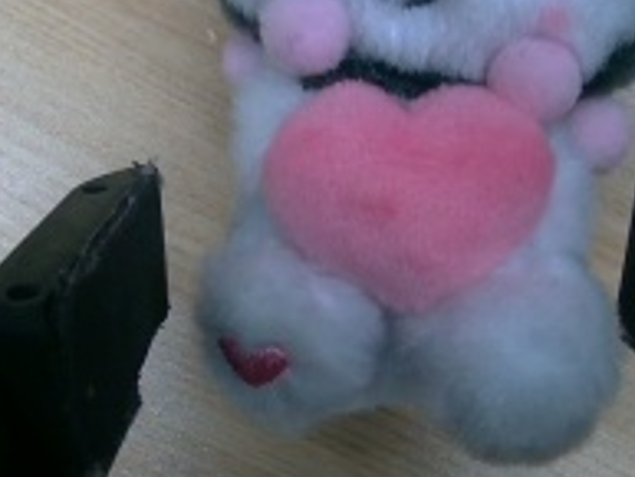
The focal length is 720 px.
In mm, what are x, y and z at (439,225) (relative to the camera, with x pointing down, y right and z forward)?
(-1, 13, 74)

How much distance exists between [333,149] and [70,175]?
0.225ft

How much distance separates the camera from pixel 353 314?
0.079 meters

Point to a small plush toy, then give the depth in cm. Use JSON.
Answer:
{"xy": [412, 126], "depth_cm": 7.6}

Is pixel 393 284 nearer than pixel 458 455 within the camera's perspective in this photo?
Yes

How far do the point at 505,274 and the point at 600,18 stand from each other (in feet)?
0.100

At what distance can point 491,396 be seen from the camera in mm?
76

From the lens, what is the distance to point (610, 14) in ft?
0.252

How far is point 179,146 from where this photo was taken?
125 mm

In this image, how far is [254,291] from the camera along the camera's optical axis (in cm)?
8.0

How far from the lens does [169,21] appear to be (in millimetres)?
122

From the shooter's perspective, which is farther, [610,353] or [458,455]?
[458,455]

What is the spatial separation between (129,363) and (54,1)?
0.071 meters

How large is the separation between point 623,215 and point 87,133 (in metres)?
0.096

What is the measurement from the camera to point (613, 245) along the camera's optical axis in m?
0.125

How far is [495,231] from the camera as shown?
7.6cm

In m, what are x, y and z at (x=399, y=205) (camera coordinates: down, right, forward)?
(-0.003, 0.009, 0.074)
